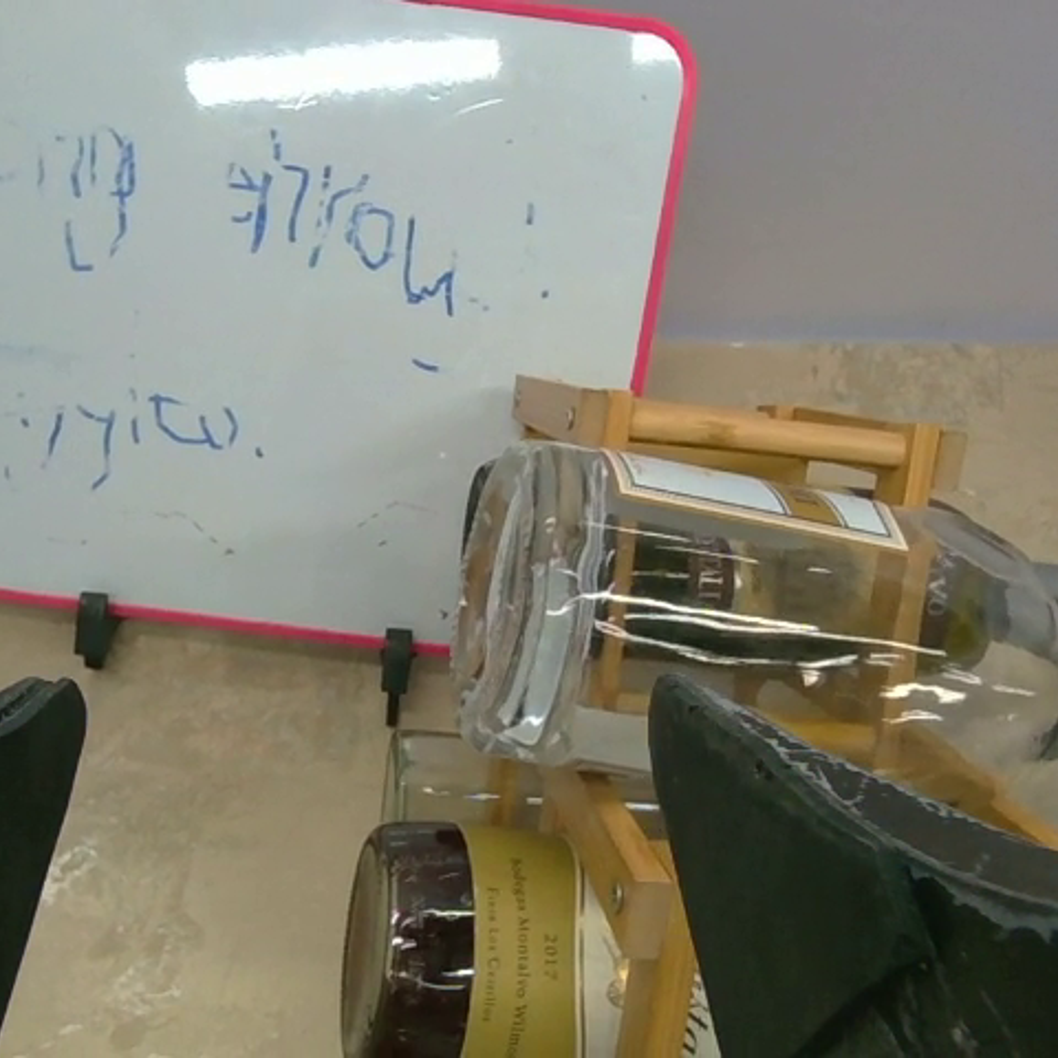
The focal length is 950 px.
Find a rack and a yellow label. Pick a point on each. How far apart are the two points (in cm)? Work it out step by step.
Rack: at (763, 441), depth ≈ 30.9 cm
Yellow label: at (523, 1008), depth ≈ 24.3 cm
Gap across the image ≈ 17.5 cm
Depth gap = 30.9 - 24.3 = 6.6 cm
Total distance = √(gap across the image² + depth gap²) = √(17.5² + 6.6²) = 18.7 cm
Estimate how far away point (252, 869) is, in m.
0.433
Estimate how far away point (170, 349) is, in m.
0.439
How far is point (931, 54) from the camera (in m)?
0.533
